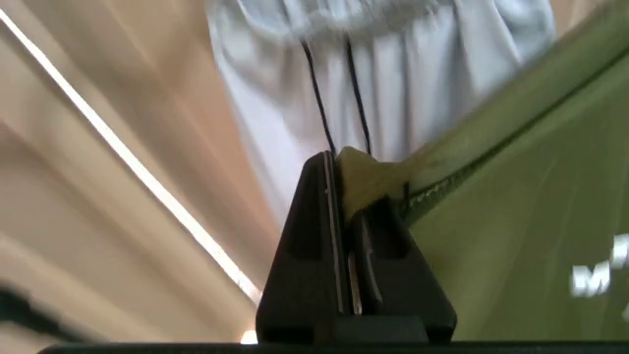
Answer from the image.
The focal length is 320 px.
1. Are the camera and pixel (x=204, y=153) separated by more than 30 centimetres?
yes
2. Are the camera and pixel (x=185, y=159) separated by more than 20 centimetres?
yes
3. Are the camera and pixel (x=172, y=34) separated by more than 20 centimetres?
yes
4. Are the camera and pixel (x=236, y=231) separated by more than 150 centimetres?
no
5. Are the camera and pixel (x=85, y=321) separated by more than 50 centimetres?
yes
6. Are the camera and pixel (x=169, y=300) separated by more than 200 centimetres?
no
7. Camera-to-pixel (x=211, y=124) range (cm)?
It's about 61.4 centimetres away.
